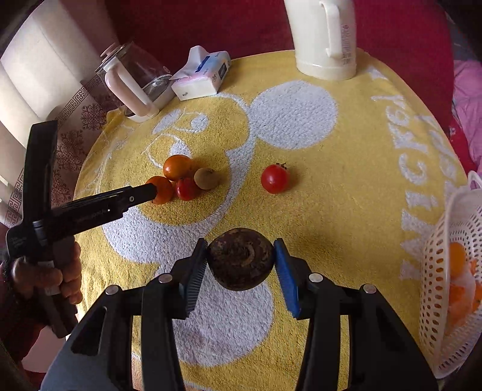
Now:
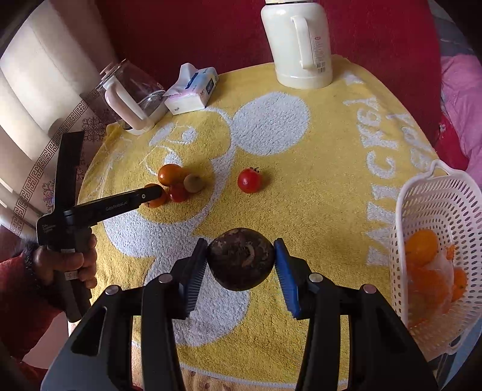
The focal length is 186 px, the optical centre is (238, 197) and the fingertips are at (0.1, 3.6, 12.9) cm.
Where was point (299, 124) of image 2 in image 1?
[327, 116]
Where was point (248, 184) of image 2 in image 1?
[274, 183]
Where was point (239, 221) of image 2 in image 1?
[263, 226]
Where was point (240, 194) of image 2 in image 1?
[263, 194]
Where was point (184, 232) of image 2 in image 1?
[194, 237]
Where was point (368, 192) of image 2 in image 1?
[402, 198]
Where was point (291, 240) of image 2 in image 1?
[323, 251]
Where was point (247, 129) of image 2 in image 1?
[268, 118]
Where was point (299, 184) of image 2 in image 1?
[331, 185]
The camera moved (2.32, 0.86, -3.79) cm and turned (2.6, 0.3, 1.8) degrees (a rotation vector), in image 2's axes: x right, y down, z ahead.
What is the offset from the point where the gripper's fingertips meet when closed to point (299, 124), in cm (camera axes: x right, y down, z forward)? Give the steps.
Match in image 1: (327, 116)
Lens distortion: too large to triangulate
Depth ≈ 26.2 cm
Right of the camera ≈ 9.5 cm
Down from the camera ≈ -11.5 cm
From the fingertips = (right, down, depth) - fingertips = (9.5, -11.5, 26.2) - (0.1, 3.6, 12.9) = (9.4, -15.1, 13.3) cm
Is that point where the fingertips would close? no
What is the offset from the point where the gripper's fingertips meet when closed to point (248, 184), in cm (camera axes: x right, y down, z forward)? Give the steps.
Match in image 1: (274, 183)
Lens distortion: small
Corrected for the turn = (274, 183) rotated by (-2.6, -0.3, -1.8) degrees = (273, 190)
Shift in x = 273 - 248 = 25 px
Pixels from centre = 273 - 238 = 35 px
Depth = (focal length · move right - pixels from centre · move ahead) / shift = (186 · 2.32 - 35 · (-3.79)) / 25 = (431.52 - (-132.65)) / 25 = 564.17 / 25 = 22.6 cm
Right of the camera = (x - centre x) · depth / focal length = (248 - 238) · 22.6 / 186 = 1.2 cm
Down from the camera = (y - centre y) · depth / focal length = (184 - 197) · 22.6 / 186 = -1.6 cm
From the fingertips = (right, down, depth) - fingertips = (1.2, -1.6, 22.6) - (0.1, 3.6, 12.9) = (1.1, -5.2, 9.7) cm
Is that point where the fingertips would close? no
